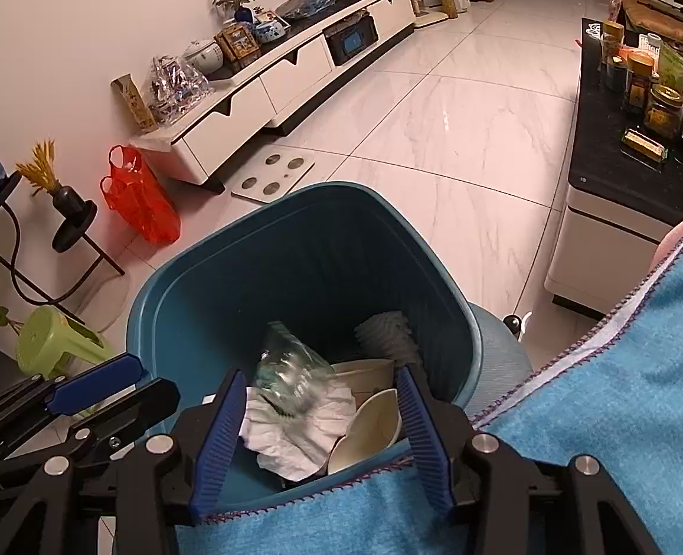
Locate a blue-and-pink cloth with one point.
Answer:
(660, 351)

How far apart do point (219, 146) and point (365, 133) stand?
0.61 meters

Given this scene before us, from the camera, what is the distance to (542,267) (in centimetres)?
88.2

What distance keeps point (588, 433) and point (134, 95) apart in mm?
1622

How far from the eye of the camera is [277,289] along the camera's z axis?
28.9cm

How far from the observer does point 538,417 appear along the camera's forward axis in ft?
0.30

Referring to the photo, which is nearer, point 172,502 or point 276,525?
point 172,502

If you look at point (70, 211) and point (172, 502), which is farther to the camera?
point (70, 211)

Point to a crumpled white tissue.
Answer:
[300, 427]

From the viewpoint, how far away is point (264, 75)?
137.5cm

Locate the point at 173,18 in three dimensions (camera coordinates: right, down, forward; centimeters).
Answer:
(-73.7, -119.1, 120.0)

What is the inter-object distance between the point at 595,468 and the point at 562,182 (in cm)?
123.2

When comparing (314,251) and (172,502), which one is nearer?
(172,502)

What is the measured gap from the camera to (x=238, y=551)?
8.5 centimetres

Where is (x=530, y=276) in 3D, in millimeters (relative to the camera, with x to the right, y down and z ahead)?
(508, -5, 877)

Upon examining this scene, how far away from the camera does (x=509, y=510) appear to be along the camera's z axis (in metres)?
0.06

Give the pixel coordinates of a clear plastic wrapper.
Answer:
[288, 368]

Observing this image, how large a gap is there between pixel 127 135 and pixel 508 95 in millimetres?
1698

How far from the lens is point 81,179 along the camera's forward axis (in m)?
1.17

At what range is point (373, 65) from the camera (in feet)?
6.16
